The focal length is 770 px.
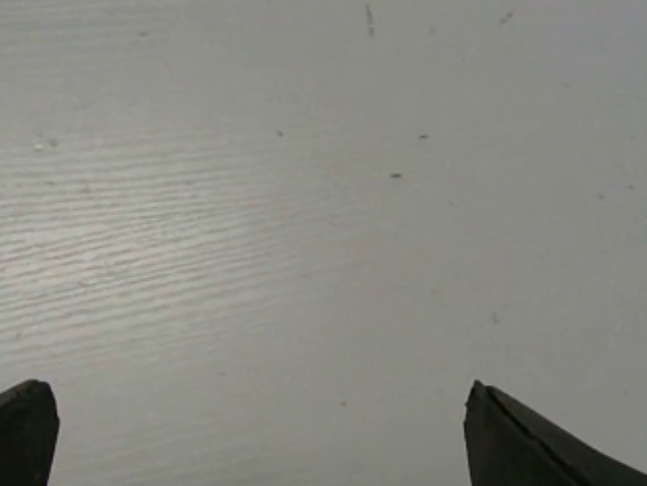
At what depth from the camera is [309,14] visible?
336mm

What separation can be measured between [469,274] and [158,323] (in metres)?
0.131

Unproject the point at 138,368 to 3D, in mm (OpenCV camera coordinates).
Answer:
(-72, 49, 293)

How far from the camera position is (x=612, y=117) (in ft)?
1.173

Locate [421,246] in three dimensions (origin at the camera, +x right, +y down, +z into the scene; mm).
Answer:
(41, 2, 327)

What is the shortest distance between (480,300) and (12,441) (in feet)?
0.772

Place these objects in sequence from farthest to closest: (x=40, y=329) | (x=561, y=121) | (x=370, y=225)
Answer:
(x=561, y=121), (x=370, y=225), (x=40, y=329)

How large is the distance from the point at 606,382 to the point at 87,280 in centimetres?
22.1

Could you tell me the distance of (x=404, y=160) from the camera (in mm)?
332

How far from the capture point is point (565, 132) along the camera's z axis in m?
0.351

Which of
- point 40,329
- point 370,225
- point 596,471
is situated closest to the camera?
point 596,471

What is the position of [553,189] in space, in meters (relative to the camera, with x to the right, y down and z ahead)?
(0.100, -0.023, 0.344)

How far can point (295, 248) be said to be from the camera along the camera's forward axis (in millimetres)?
315

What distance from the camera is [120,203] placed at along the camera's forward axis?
0.304 meters

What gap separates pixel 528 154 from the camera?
1.133 ft

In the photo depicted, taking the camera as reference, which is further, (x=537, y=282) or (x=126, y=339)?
(x=537, y=282)

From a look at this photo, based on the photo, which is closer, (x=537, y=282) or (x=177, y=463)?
(x=177, y=463)

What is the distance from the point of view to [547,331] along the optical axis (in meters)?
0.331

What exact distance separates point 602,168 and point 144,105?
20.1cm

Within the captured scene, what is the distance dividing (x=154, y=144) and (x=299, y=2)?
0.088 m

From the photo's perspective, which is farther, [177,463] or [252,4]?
[252,4]

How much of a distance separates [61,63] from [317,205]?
117 millimetres

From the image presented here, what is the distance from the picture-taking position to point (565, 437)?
115 millimetres
